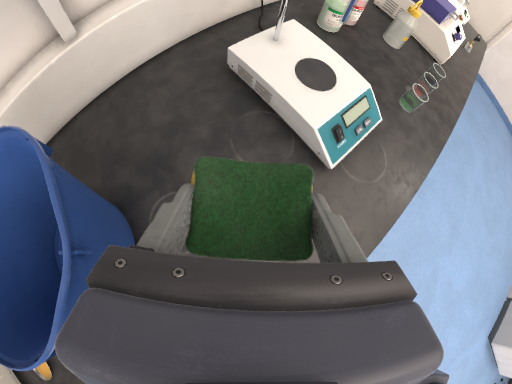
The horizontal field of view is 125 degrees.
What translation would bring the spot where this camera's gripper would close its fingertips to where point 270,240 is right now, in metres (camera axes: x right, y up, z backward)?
(0.012, -0.025, 0.017)

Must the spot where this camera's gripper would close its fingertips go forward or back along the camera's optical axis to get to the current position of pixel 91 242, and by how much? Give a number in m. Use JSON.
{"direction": "forward", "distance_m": 0.048}

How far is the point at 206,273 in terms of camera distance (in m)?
0.069

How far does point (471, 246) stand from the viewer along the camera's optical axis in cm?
137.8

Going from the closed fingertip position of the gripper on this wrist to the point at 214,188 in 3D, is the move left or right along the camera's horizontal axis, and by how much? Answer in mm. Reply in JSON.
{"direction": "left", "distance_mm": 24}

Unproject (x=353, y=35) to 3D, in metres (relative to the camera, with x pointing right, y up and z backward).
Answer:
(0.300, 0.482, -0.568)

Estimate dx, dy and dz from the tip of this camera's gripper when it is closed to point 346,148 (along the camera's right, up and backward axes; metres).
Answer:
(0.183, 0.093, -0.275)

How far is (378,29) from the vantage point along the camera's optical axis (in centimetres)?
59.8

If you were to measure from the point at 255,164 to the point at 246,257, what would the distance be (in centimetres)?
6.3

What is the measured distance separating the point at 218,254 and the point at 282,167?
0.236 feet

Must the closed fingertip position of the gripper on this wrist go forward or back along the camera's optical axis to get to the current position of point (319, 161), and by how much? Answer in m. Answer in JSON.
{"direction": "forward", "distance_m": 0.298}

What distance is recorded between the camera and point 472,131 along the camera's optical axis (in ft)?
5.418

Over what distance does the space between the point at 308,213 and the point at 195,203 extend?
0.072 m

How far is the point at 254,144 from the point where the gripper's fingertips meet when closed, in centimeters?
30.7

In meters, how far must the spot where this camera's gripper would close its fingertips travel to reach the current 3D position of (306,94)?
0.322

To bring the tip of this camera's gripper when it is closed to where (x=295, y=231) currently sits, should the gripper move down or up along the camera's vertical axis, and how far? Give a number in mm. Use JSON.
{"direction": "down", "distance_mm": 19}

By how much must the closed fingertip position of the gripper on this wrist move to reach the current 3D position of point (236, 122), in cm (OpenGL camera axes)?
(-3.7, 14.7, -29.7)

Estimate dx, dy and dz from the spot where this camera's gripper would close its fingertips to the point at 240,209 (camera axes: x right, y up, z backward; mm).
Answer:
(-7, -5, 12)

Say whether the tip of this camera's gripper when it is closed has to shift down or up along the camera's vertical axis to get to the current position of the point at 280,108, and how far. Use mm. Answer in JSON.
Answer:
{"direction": "up", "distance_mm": 167}

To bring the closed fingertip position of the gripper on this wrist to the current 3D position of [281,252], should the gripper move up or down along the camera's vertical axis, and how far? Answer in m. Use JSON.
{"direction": "down", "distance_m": 0.032}
